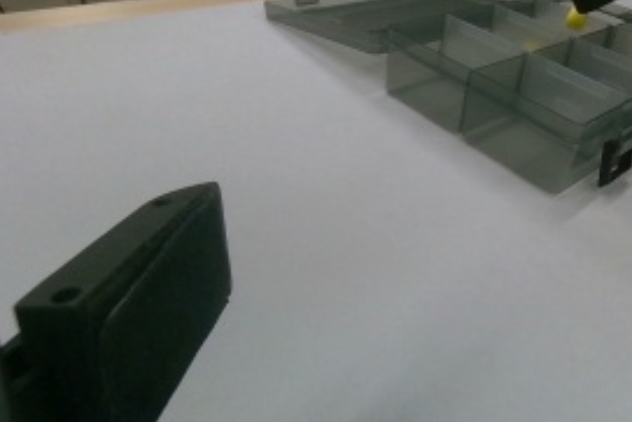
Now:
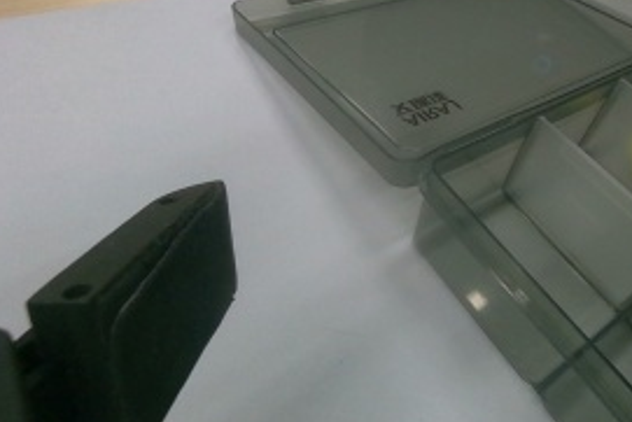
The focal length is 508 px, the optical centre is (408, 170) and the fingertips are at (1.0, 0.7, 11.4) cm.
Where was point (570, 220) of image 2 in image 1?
[475, 63]
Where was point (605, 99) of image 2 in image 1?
[490, 15]
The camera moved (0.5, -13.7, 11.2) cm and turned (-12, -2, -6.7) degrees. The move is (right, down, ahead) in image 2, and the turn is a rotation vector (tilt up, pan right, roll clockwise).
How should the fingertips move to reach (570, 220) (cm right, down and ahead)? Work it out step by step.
Same point in image 1: (475, 63)
Lens distortion: small
Corrected for the turn = (475, 63) rotated by (12, 2, 6.7) degrees = (518, -45)
Parallax in y = -45 − 220 = -265 px
Pixels from centre = -45 − 170 = -215 px
Depth = (focal length × move down − pixels from centre × move ahead) ÷ parallax = (508 × (-13.7) − (-215) × 11.2) ÷ (-265) = (-6959.6 − (-2408)) ÷ (-265) = -4551.6 ÷ (-265) = 17.2 cm
Right of the camera = (x − centre x) × depth ÷ focal length = (570 − 408) × 17.2 ÷ 508 = 5.5 cm
Down from the camera = (y − centre y) × depth ÷ focal length = (220 − 170) × 17.2 ÷ 508 = 1.7 cm
From the fingertips = (right, down, depth) − fingertips = (5.5, 1.7, 17.2) − (1.0, 0.7, 11.4) = (4.5, 1.0, 5.8) cm
If I closed now, would that point be between the fingertips? no
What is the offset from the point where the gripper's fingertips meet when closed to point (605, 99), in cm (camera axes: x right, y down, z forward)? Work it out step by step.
Same point in image 1: (490, 15)
Lens distortion: small
Corrected for the turn = (490, 15) rotated by (12, 2, 6.7) degrees = (543, -99)
Parallax in y = -99 − 99 = -198 px
Pixels from centre = -99 − 170 = -269 px
Depth = (focal length × move down − pixels from centre × move ahead) ÷ parallax = (508 × (-13.7) − (-269) × 11.2) ÷ (-198) = (-6959.6 − (-3012.8)) ÷ (-198) = -3946.8 ÷ (-198) = 19.9 cm
Right of the camera = (x − centre x) × depth ÷ focal length = (605 − 408) × 19.9 ÷ 508 = 7.7 cm
Down from the camera = (y − centre y) × depth ÷ focal length = (99 − 170) × 19.9 ÷ 508 = -2.8 cm
From the fingertips = (right, down, depth) − fingertips = (7.7, -2.8, 19.9) − (1.0, 0.7, 11.4) = (6.7, -3.5, 8.5) cm
If I closed now, would that point be between the fingertips? no
